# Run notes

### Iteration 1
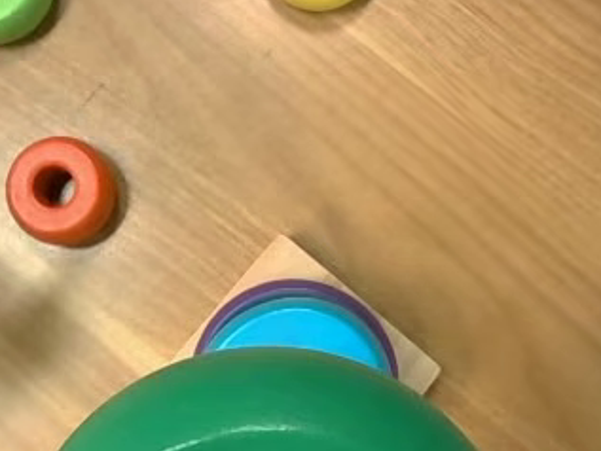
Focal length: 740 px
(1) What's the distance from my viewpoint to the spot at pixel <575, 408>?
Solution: roughly 0.306 m

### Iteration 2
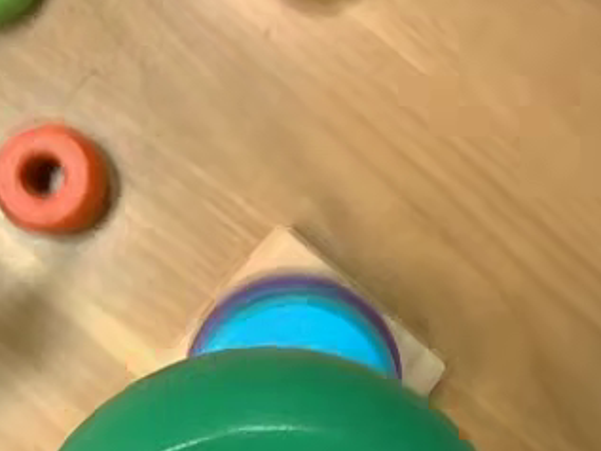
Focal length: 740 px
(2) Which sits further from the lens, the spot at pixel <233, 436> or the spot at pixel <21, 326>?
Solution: the spot at pixel <21, 326>

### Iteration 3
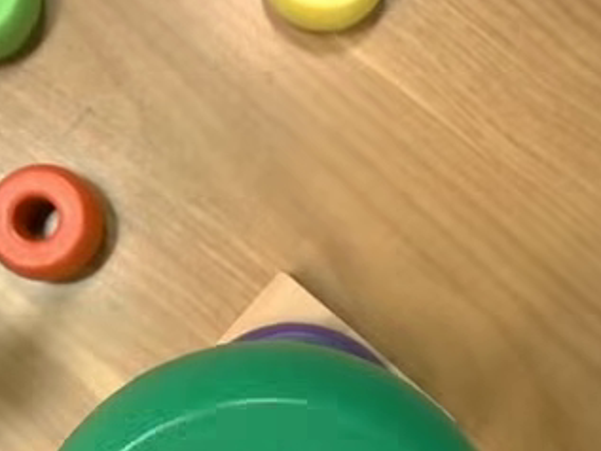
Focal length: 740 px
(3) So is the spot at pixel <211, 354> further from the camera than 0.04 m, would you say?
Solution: yes
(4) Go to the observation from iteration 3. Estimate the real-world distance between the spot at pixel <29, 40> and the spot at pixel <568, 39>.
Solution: roughly 0.213 m

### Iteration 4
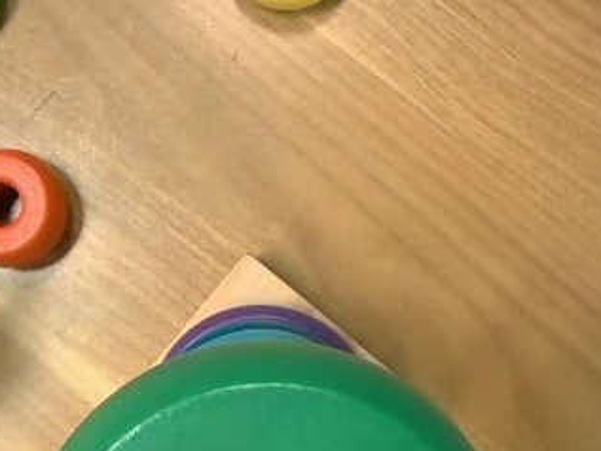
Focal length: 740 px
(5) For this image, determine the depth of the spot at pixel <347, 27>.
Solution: roughly 0.294 m

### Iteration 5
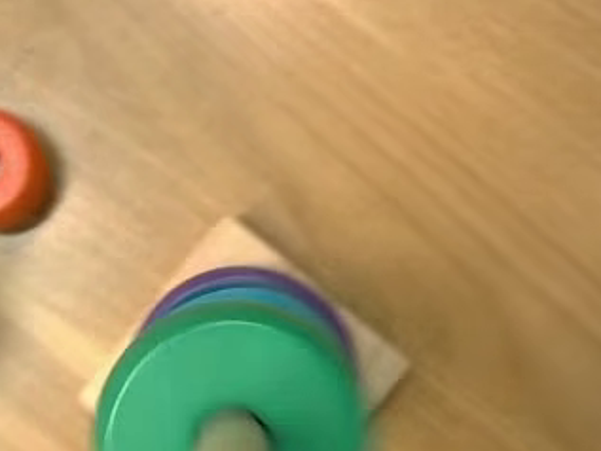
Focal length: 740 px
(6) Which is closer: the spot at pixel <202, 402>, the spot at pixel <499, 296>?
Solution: the spot at pixel <202, 402>
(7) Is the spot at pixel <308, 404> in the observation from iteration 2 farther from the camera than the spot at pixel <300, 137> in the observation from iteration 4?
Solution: no
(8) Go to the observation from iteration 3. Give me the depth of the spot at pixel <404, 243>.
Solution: roughly 0.289 m
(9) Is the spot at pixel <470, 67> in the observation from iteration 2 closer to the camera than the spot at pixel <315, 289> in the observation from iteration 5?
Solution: no
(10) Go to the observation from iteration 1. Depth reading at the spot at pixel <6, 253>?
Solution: roughly 0.309 m
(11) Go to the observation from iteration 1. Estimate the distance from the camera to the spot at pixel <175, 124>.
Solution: roughly 0.316 m
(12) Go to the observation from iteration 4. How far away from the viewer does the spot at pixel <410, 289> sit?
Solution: roughly 0.284 m
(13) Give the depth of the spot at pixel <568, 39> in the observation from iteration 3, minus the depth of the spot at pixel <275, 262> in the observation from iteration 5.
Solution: 0.044 m
